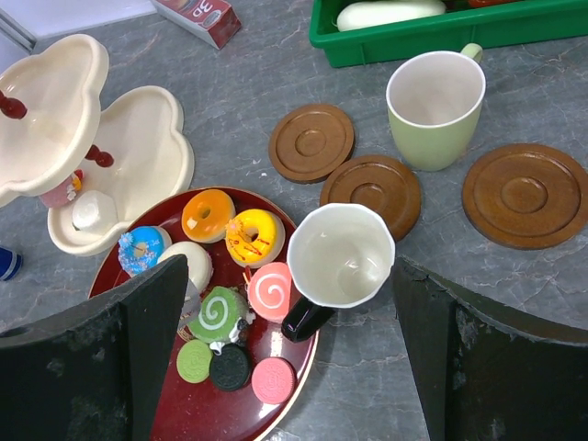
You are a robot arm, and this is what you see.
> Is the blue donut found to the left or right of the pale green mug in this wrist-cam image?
left
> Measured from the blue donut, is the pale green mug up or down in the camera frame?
up
